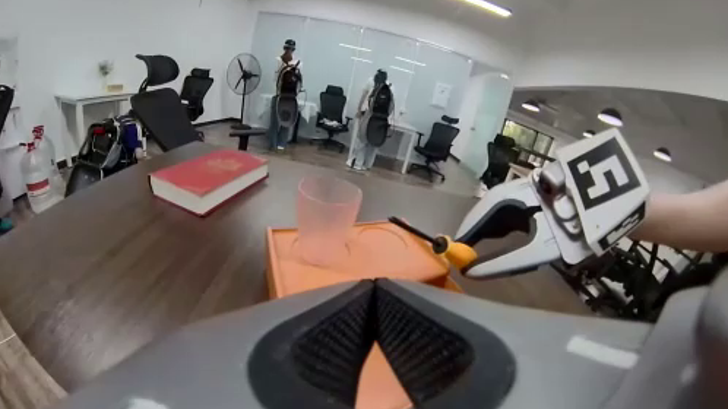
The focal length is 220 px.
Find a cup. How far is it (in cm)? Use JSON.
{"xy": [331, 224], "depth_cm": 23.5}
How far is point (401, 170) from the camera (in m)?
3.67
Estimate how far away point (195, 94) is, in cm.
260.4
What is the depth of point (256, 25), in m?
3.62
